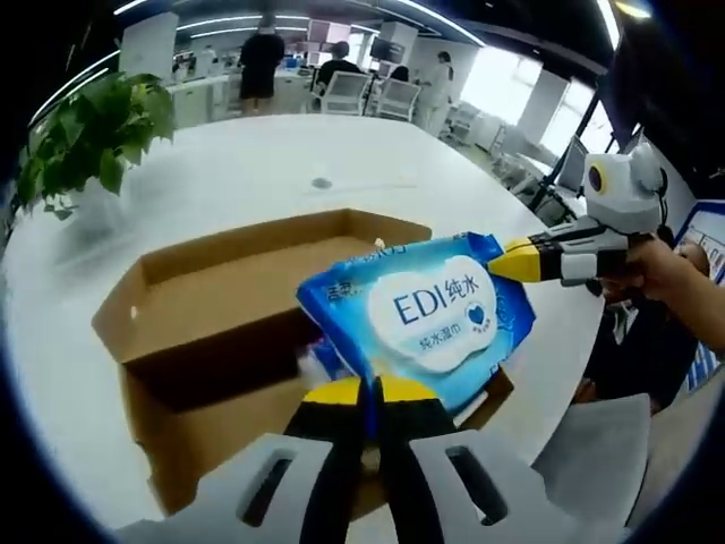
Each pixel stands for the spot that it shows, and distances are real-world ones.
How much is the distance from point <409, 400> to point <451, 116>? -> about 491.0 cm
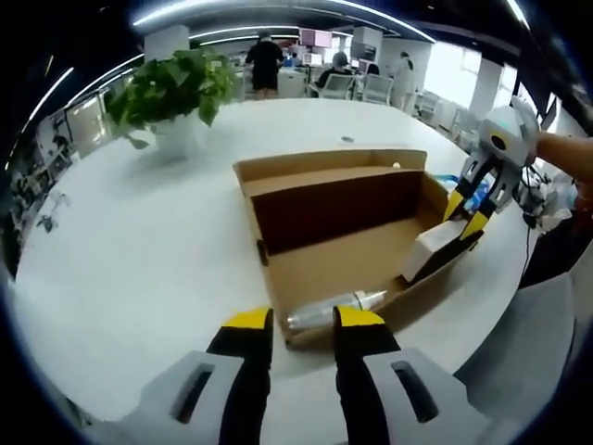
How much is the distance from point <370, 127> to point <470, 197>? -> about 57.2 cm
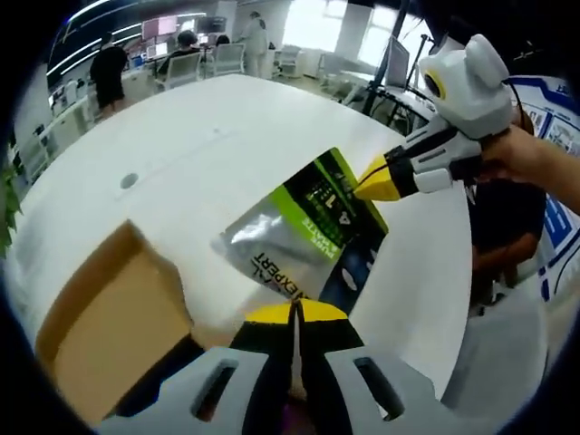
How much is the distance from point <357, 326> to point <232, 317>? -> about 13.2 cm
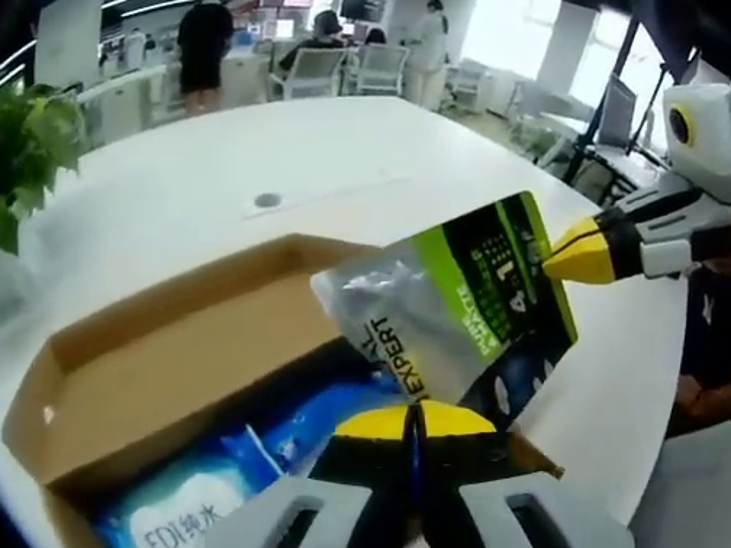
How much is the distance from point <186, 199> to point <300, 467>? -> about 43.1 cm
